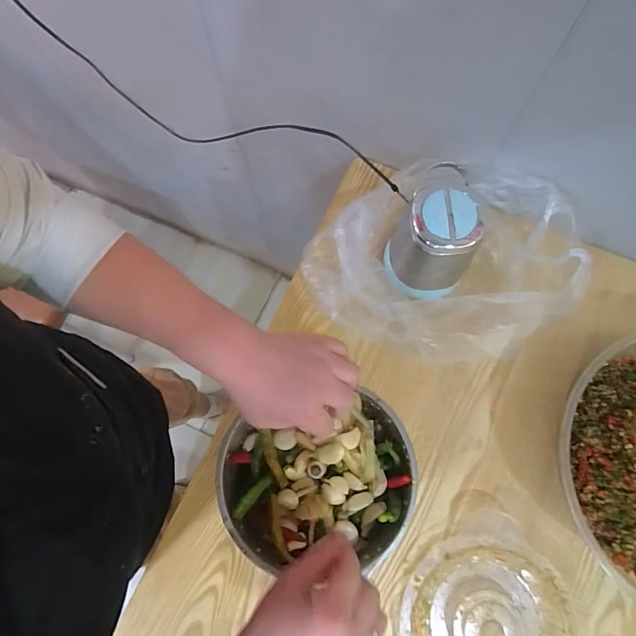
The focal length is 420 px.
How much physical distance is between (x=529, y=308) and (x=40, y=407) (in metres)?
0.451

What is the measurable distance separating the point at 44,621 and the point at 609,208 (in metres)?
0.663

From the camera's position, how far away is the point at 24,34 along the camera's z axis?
78.1cm

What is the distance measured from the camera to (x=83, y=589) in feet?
0.801

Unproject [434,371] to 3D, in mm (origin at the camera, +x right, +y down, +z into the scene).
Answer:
(152, 70, 555)

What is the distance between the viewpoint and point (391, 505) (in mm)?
408

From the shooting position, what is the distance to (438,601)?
48.6cm

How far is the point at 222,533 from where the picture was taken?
1.702 feet

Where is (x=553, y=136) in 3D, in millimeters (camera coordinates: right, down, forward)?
(272, -209, 490)

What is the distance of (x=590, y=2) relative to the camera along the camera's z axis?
0.355m

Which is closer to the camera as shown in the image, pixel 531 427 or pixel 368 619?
pixel 368 619

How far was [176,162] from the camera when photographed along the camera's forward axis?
3.211 feet

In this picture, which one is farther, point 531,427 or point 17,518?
point 531,427

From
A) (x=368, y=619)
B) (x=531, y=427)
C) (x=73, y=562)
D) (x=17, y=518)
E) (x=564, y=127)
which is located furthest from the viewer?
(x=531, y=427)

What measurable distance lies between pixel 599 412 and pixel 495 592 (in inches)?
9.17

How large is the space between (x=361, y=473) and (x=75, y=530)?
257mm

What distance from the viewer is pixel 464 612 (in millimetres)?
473

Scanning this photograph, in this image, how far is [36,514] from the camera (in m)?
0.219

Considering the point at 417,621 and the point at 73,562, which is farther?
the point at 417,621

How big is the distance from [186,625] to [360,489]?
273 millimetres

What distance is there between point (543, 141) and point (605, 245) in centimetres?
18.2

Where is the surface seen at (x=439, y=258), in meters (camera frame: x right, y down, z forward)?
(0.133, -0.065, 0.464)

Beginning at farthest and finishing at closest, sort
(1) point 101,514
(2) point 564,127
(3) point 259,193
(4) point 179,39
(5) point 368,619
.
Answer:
(3) point 259,193 → (4) point 179,39 → (2) point 564,127 → (5) point 368,619 → (1) point 101,514
